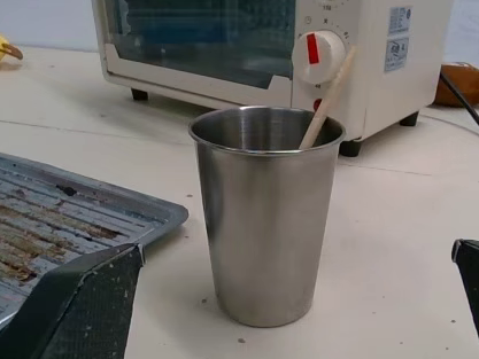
1. The silver cup width? (in cm) Answer in a sentence.
Measured across, the silver cup comes to 5.0cm.
2. Can u tell how long the silver cup is
(in cm) Answer in a sentence.
The longest side of the silver cup is approximately 9.9cm.
3. Need to know the nearer one: the tray or the silver cup. Answer in a sentence.
Of the silver cup and the tray, the one nearer the lens is the silver cup.
4. Could you work out the distance between the wooden skewer located at column 316, row 132 and the tray located at column 2, row 218? (in cm) Answer in a sentence.
The real-world distance between the wooden skewer located at column 316, row 132 and the tray located at column 2, row 218 is approximately 20.3cm.
